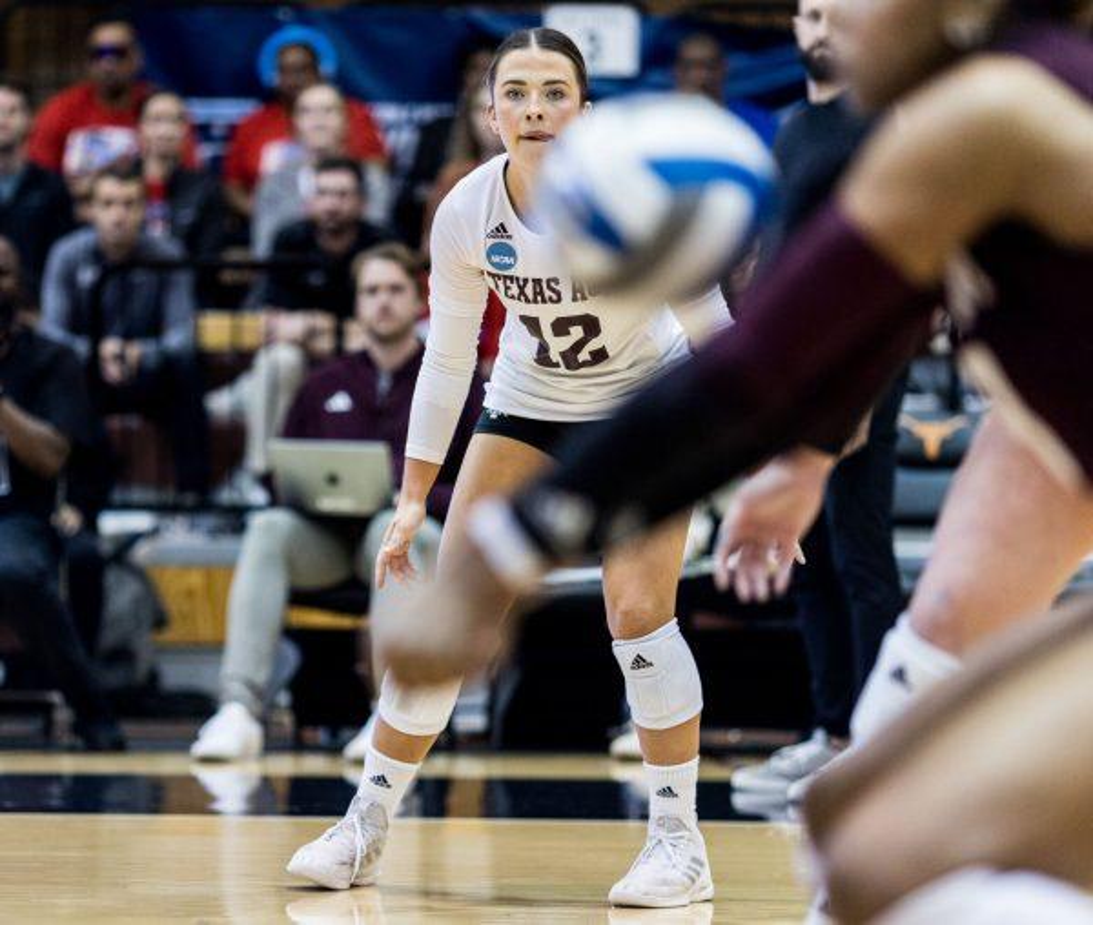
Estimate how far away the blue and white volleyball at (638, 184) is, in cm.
403.1
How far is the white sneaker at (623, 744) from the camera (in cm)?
1358.1
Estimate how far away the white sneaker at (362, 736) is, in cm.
1301.3
